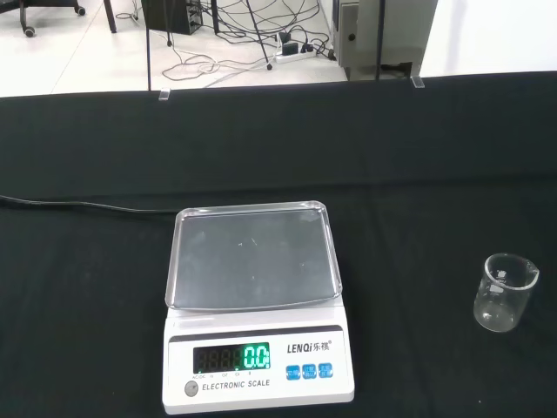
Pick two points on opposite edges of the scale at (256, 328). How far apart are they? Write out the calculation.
True span ~ 18.2 cm
Edge pixels: (168, 312), (342, 300)
Span in pixels = sqrt((342 - 168)**2 + (312 - 300)**2) = 174 px
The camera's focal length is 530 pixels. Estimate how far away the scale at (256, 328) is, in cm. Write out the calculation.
Depth = focal length * true span / span in pixels = 530 * 18.2 / 174 = 55.4 cm
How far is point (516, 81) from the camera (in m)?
1.058
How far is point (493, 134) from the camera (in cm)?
91.2
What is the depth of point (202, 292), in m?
0.564
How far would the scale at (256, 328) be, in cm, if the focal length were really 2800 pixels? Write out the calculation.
Depth = focal length * true span / span in pixels = 2800 * 18.2 / 174 = 292.9 cm
